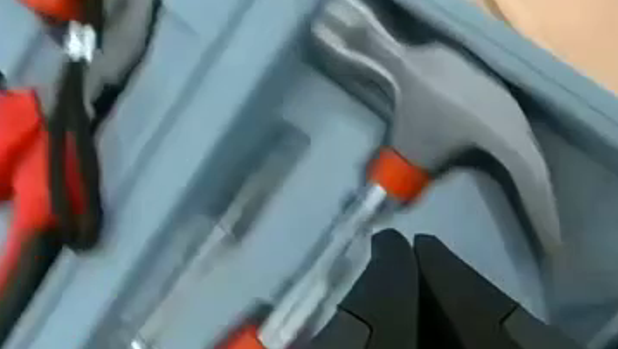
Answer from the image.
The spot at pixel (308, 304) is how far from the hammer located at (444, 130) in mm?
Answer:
48
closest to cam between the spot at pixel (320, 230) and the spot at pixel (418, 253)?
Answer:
spot at pixel (418, 253)
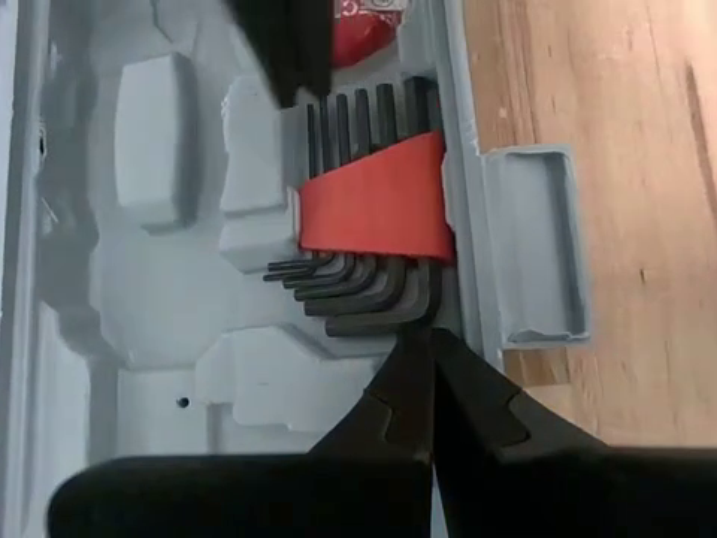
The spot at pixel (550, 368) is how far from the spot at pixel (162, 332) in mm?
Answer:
95
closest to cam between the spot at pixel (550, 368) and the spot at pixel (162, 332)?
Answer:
spot at pixel (550, 368)
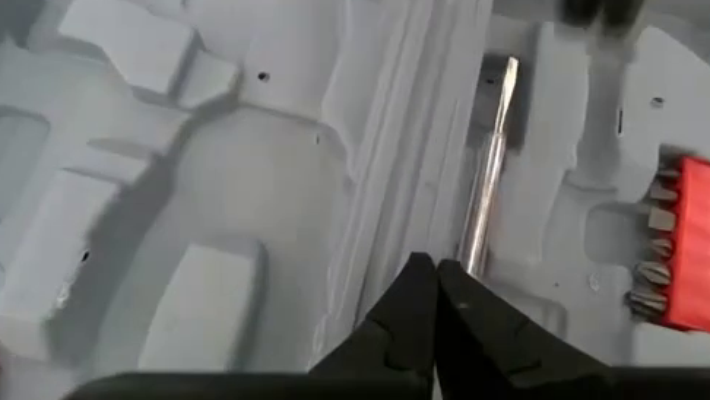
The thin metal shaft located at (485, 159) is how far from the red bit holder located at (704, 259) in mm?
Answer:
71
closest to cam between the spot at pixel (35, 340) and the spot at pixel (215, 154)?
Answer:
spot at pixel (35, 340)
